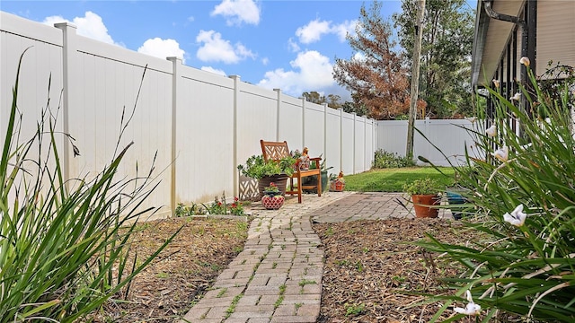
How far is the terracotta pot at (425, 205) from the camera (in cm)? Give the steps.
Edges: (412, 202), (439, 202)
Physical span ≈ 29.2 cm
Apparent span = 439 - 412 = 27 px
Focal length ≈ 480 px
Depth = focal length * physical span / apparent span = 480 * 29.2 / 27 = 519.1 cm
